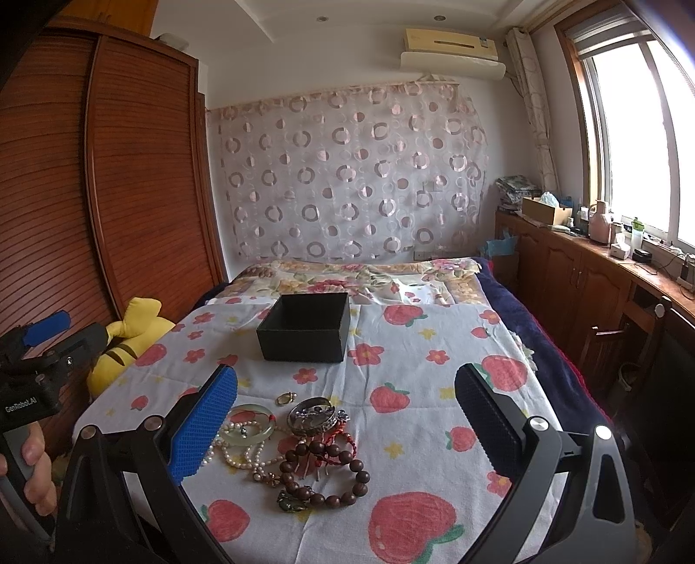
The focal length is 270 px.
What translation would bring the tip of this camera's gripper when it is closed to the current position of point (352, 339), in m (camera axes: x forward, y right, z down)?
(0.314, 0.008, 0.041)

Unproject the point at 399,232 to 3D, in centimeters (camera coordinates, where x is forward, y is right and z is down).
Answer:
(218.0, 44.6, -50.5)

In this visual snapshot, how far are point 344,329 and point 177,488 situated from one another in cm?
37.3

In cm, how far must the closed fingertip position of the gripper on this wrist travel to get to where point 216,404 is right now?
6.6

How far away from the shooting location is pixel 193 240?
1.212m

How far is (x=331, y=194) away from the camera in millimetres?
2092

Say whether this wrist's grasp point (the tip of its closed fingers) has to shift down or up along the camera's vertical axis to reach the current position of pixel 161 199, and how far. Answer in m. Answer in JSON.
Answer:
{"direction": "up", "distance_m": 0.460}

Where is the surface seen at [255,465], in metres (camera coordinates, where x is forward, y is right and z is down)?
(0.225, -0.095, 0.181)

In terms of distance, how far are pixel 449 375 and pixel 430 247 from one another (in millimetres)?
2005

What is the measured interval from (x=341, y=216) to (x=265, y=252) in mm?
775

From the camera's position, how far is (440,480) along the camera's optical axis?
198 mm

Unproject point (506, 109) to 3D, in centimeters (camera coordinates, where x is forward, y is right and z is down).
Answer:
(159.1, 139.0, -158.7)

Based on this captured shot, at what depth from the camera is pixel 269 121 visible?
185.3cm

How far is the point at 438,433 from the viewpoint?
251mm

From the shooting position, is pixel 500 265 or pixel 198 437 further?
pixel 500 265

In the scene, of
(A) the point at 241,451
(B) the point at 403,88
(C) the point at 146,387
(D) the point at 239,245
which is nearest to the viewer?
(A) the point at 241,451

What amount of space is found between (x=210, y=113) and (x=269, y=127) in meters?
0.655

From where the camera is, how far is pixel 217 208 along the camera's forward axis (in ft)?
7.203

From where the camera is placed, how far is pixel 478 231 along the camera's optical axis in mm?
2078

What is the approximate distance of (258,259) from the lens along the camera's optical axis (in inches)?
93.64

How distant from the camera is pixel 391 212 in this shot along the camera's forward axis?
2117 millimetres

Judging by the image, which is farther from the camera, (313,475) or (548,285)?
(548,285)

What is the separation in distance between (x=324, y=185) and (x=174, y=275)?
4.666ft

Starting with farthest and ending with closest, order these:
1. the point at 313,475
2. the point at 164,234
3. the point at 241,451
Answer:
the point at 164,234, the point at 241,451, the point at 313,475

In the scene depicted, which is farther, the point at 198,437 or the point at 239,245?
the point at 239,245

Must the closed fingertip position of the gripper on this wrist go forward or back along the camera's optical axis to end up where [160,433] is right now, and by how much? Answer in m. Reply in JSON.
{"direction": "back", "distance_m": 0.072}

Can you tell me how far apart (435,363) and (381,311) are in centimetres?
18.1
